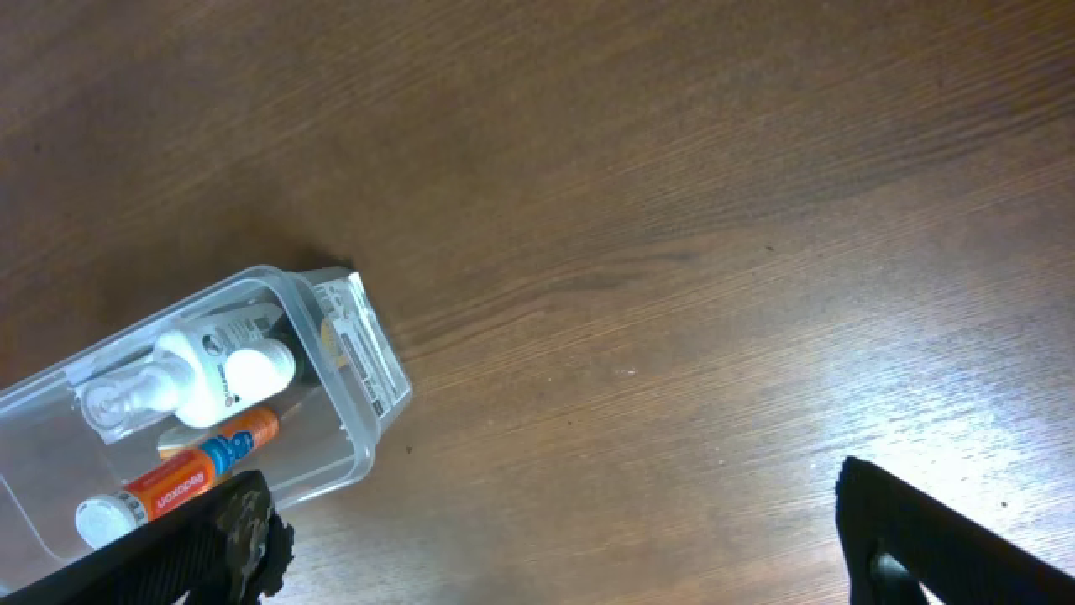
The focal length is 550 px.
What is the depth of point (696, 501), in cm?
38.4
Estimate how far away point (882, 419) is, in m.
0.351
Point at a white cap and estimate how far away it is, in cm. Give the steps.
Position in the image: (259, 367)
Opposite edges: (228, 384), (293, 355)
Span in the image = √((293 − 228)² + (384 − 355)²) = 71 px
Actual span ≈ 3.6 cm
Depth = focal length × actual span ÷ span in the image = 550 × 3.6 ÷ 71 = 27.9 cm
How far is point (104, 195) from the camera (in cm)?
41.3
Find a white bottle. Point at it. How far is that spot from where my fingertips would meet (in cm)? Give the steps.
Where the fingertips would meet: pixel (531, 500), depth ≈ 9.5 cm
White bottle: pixel (180, 384), depth ≈ 30.0 cm
Forward = object depth − fingertip depth = 30.0 − 9.5 = 20.5 cm
Right of the fingertips ≈ -19.5 cm
Down from the fingertips ≈ 1.2 cm
Total distance = √(forward² + right² + down²) = √(20.5² + (-19.5)² + 1.2²) = 28.3 cm
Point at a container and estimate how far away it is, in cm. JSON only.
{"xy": [61, 468], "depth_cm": 45.7}
